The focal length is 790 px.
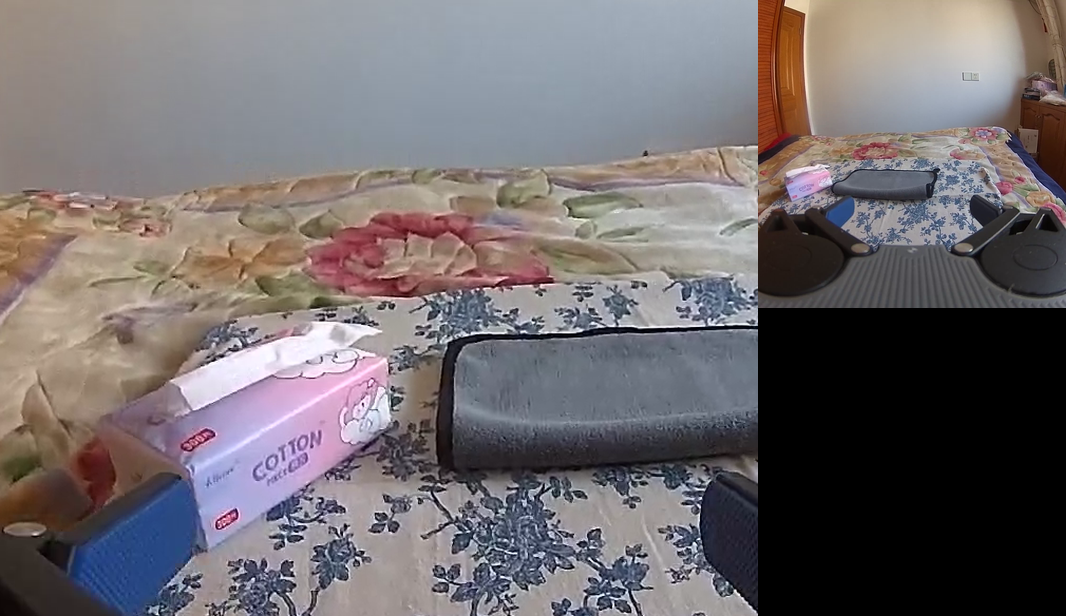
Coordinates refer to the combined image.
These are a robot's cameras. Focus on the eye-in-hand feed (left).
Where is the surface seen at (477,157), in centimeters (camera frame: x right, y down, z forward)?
(23.6, -36.6, 186.8)

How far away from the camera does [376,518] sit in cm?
42.4

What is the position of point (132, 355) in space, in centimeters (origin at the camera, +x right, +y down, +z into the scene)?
(-22.7, 4.3, 69.8)

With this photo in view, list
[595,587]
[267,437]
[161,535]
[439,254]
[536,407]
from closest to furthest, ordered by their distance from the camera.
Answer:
[161,535]
[595,587]
[267,437]
[536,407]
[439,254]

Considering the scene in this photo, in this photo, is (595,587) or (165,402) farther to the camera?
(165,402)

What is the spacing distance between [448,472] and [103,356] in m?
0.377

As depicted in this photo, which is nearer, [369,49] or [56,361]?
[56,361]

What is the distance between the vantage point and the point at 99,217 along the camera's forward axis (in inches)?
40.94

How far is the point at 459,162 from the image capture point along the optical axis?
6.149 ft

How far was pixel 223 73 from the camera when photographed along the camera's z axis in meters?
1.814

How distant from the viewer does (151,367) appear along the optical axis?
0.672m

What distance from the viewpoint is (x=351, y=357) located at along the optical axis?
479mm

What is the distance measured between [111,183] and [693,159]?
4.740ft

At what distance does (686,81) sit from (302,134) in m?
0.947

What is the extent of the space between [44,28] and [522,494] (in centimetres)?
182.8

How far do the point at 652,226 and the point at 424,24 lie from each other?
3.347 ft

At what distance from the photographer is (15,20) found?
176.9cm

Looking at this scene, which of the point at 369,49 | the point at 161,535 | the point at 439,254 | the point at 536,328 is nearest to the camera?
the point at 161,535

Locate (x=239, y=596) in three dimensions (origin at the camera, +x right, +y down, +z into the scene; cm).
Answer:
(-7.1, 14.3, 36.9)

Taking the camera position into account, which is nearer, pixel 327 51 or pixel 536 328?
pixel 536 328

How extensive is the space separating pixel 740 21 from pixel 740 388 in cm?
154.1

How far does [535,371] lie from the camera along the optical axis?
1.797 ft

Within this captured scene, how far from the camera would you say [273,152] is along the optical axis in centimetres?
189.2
